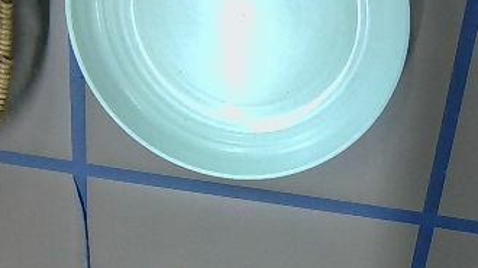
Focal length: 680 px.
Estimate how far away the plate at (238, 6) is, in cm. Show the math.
Actual size ≈ 19.6 cm
Opposite edges: (65, 9), (410, 9)
Apparent size = 410 - 65 = 345 px
Depth = focal length * actual size / apparent size = 680 * 19.6 / 345 = 38.6 cm
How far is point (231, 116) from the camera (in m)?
0.42
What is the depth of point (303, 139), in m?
0.42
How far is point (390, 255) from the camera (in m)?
0.47
